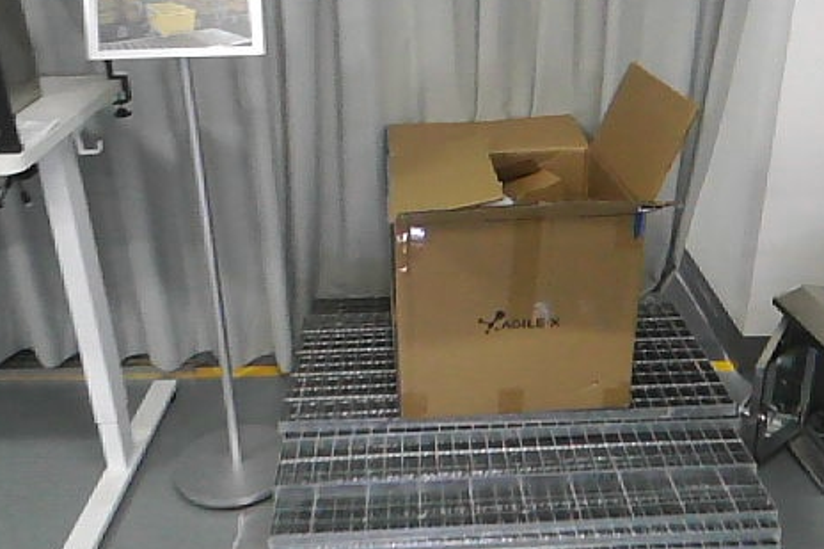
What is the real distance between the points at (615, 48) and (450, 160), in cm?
50.3
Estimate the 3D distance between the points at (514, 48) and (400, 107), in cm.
32.6
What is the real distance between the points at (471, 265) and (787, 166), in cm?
94.7
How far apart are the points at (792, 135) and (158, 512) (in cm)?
172.7
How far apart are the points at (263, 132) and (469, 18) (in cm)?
57.5
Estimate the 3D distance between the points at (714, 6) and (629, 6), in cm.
22.1
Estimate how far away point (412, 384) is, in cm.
179.3
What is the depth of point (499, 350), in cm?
178.6
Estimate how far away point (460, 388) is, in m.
1.806
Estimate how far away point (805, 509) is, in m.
1.953
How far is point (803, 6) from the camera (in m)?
2.005
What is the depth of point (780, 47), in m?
2.078
